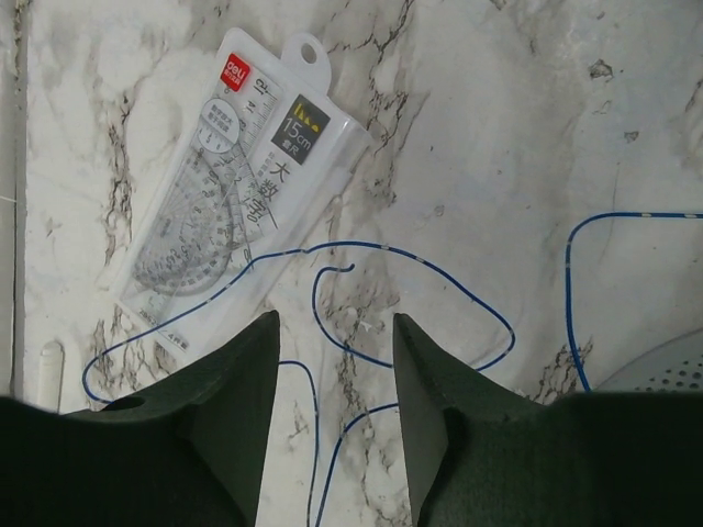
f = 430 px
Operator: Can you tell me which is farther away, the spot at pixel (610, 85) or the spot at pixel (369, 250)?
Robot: The spot at pixel (369, 250) is more distant.
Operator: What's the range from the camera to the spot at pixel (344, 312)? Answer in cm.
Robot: It's 21.1 centimeters away.
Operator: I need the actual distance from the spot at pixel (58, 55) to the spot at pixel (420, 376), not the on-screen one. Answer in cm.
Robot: I'd say 26.9 centimeters.
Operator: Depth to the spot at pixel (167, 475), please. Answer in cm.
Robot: Roughly 6.0 centimeters from the viewpoint.
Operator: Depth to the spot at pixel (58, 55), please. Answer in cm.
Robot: About 23.5 centimeters from the camera.
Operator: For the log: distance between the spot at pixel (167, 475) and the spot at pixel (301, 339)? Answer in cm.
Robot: Roughly 16.4 centimeters.
